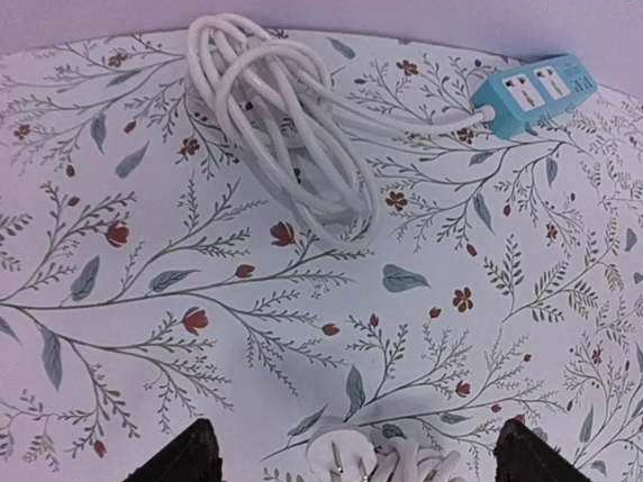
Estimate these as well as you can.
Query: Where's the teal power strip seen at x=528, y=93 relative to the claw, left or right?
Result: The teal power strip seen at x=528, y=93? right.
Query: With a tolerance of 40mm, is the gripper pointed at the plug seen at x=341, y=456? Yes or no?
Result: no
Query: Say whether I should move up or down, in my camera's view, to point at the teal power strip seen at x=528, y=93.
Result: The answer is up.
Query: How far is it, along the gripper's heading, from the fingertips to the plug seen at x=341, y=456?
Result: Approximately 45mm.
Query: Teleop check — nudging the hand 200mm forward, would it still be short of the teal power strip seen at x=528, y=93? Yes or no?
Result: yes
